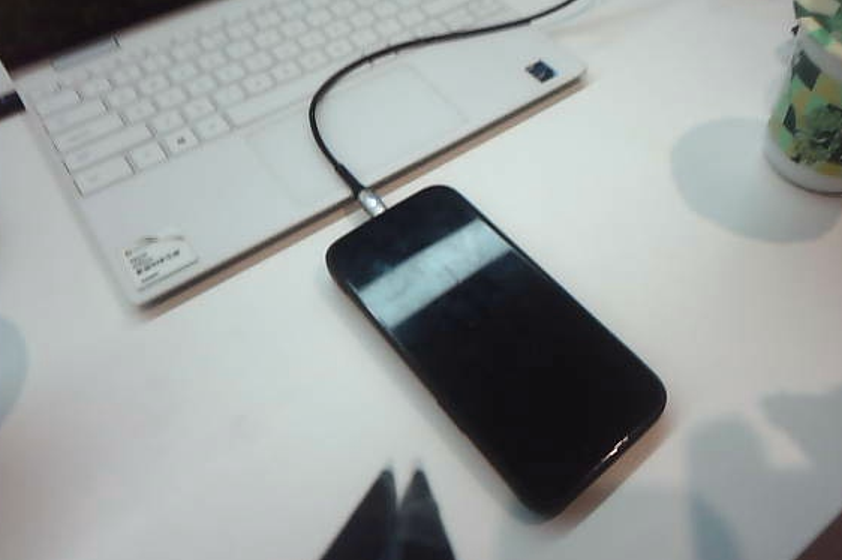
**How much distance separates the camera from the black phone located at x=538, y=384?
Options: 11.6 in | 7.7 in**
11.6 in

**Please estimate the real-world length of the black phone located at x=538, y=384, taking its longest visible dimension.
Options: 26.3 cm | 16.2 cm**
16.2 cm

